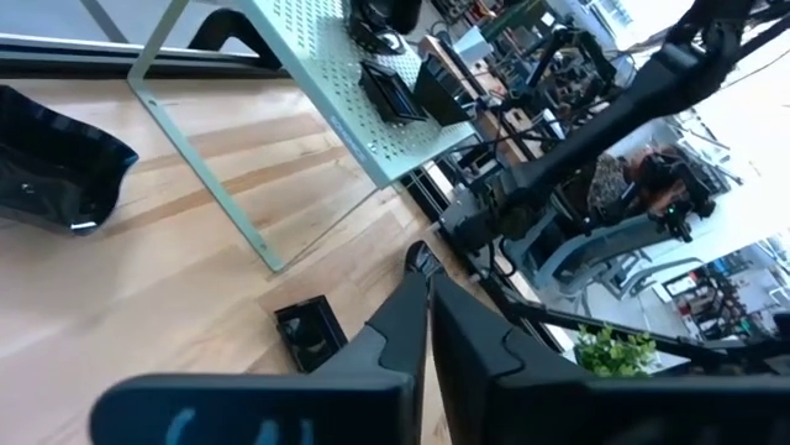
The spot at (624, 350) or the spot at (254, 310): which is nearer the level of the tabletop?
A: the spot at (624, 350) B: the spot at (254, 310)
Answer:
B: the spot at (254, 310)
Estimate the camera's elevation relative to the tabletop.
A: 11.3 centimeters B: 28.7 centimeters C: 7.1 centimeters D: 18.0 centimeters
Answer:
B: 28.7 centimeters
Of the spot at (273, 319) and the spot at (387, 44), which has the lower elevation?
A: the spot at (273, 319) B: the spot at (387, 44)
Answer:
A: the spot at (273, 319)
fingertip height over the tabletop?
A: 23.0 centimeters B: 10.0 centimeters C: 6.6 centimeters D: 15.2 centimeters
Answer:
A: 23.0 centimeters
